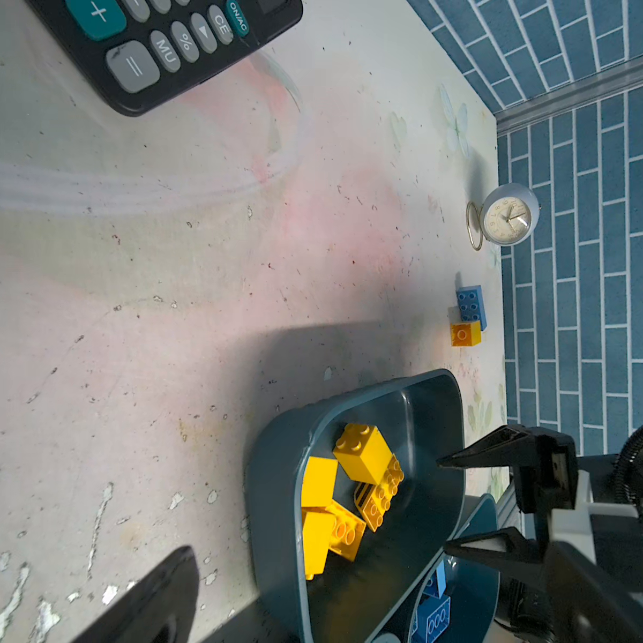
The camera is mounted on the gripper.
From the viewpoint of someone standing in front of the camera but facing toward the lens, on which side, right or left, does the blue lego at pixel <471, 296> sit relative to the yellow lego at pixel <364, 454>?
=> Left
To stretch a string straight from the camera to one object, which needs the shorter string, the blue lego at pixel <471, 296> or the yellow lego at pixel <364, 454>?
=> The yellow lego
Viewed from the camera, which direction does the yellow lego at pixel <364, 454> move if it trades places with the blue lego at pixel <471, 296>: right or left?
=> Right
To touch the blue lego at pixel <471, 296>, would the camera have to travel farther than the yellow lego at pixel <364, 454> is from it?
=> Yes
